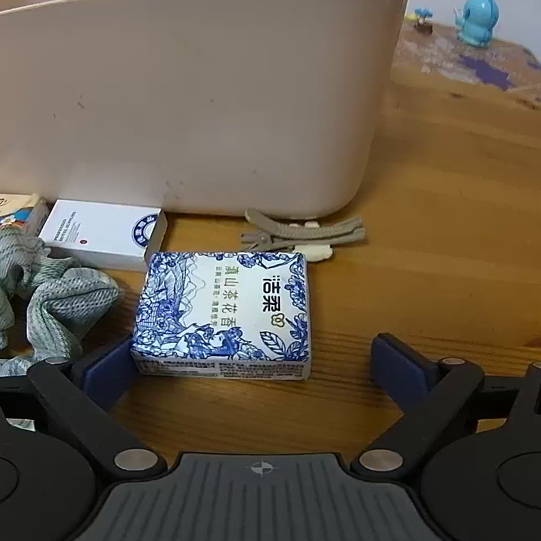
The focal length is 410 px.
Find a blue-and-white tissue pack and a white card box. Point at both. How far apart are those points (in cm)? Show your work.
Blue-and-white tissue pack: at (224, 314), depth ≈ 14.7 cm
White card box: at (102, 234), depth ≈ 18.3 cm
Difference in the image plane ≈ 6.8 cm
Depth difference = 18.3 − 14.7 = 3.6 cm
Total distance = √(difference in the image plane² + depth difference²) = √(6.8² + 3.6²) = 7.7 cm
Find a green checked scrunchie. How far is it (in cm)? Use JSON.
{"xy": [19, 291], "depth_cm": 14.6}
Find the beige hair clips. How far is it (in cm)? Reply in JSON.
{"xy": [303, 234], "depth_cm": 19.3}
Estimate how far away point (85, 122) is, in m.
0.155
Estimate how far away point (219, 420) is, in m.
0.142
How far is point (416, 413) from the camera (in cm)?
7.1
